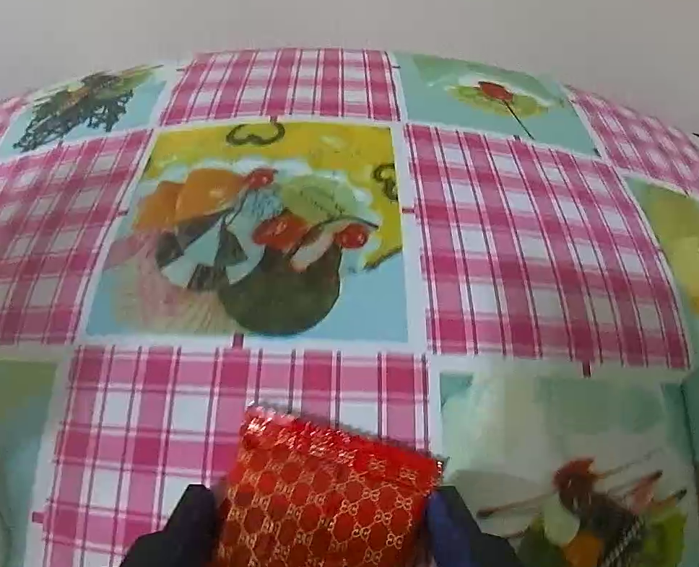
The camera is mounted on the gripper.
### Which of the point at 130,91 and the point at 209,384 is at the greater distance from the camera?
Between the point at 130,91 and the point at 209,384, the greater distance from the camera belongs to the point at 130,91.

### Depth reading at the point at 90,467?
Relative to the camera, the point at 90,467 sits at a depth of 111 mm.

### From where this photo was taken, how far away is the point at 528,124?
The camera is separated from the point at 528,124 by 225 mm.

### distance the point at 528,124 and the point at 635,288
A string stretched from the point at 528,124 to the point at 635,288 would measure 110 mm.

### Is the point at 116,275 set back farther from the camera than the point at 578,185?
no

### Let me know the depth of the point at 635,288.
The point at 635,288 appears at a camera distance of 165 mm.

